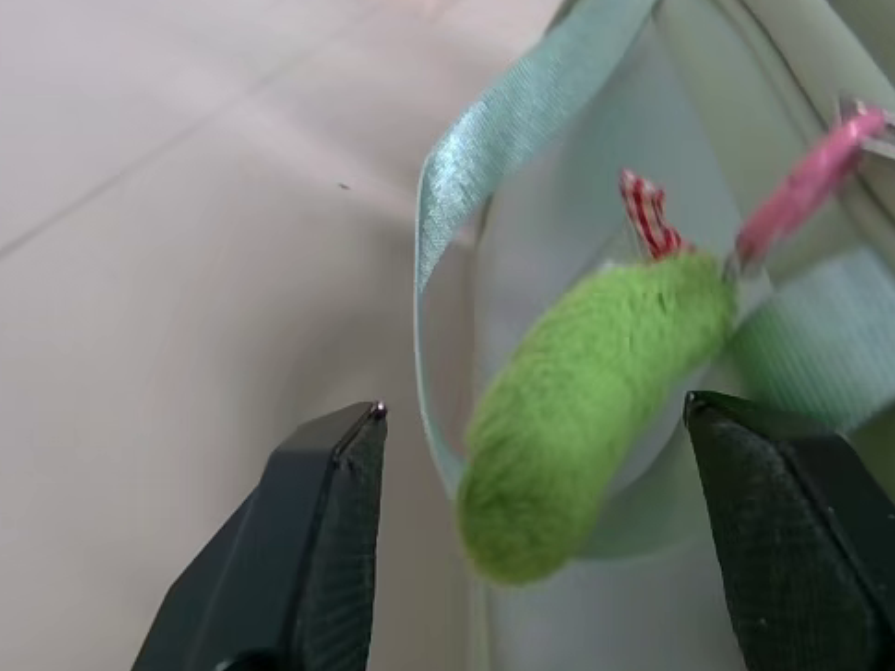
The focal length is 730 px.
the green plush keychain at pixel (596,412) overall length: 4.8 centimeters
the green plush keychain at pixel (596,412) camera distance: 8.2 centimeters
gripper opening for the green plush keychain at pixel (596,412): 1.9 centimeters
